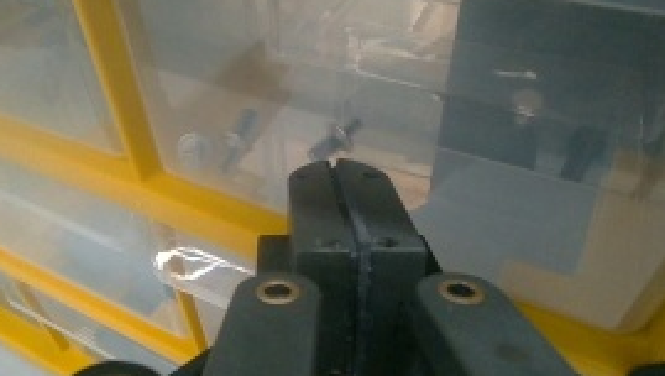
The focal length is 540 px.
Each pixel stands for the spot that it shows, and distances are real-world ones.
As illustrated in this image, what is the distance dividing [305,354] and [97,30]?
0.301ft

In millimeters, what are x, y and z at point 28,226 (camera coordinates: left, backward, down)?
(123, -207, 16)

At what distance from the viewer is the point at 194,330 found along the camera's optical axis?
7.49 inches

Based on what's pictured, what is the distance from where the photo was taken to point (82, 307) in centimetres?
22.6

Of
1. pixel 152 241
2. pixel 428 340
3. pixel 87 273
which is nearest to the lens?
pixel 428 340

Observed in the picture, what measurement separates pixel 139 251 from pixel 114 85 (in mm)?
69

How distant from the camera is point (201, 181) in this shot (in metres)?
0.147

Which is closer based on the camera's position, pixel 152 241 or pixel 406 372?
pixel 406 372

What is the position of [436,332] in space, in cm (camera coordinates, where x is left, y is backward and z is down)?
(-1.3, -6.9, 1.8)

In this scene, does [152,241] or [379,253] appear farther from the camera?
[152,241]

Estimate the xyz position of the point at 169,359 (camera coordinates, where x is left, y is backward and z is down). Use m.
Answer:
(0.067, -0.216, 0.071)

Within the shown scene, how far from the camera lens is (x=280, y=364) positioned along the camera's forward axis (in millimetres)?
59

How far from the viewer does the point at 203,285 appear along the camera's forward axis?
0.530ft

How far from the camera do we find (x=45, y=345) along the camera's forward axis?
12.31 inches

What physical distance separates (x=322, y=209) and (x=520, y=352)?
0.041 metres

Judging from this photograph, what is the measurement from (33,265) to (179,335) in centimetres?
8.2

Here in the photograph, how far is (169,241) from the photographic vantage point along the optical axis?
0.158m

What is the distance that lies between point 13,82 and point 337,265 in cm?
12.0

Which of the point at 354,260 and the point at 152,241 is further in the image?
the point at 152,241

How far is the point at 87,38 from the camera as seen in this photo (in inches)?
4.66

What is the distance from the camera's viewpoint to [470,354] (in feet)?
0.208

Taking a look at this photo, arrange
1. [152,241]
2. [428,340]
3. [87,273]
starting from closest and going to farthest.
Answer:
[428,340]
[152,241]
[87,273]
